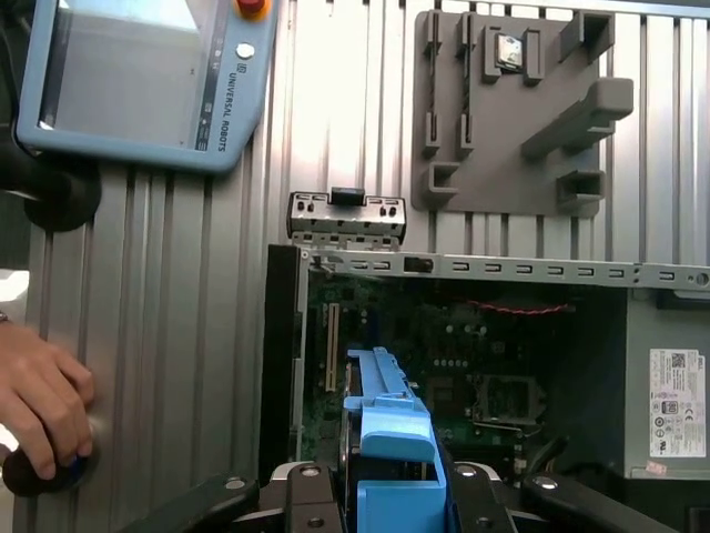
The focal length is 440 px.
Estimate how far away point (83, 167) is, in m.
0.45
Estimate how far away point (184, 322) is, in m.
0.45
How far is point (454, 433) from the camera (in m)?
0.44
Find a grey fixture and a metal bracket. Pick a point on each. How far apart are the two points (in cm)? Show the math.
Grey fixture: at (521, 111), depth ≈ 47.6 cm
Metal bracket: at (346, 217), depth ≈ 33.2 cm
Gap across the image ≈ 23.1 cm
Depth gap = 47.6 - 33.2 = 14.4 cm
Distance = sqrt(gap across the image^2 + depth gap^2) = sqrt(23.1^2 + 14.4^2) = 27.2 cm
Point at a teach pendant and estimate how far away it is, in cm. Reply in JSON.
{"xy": [133, 78], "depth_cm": 43.0}
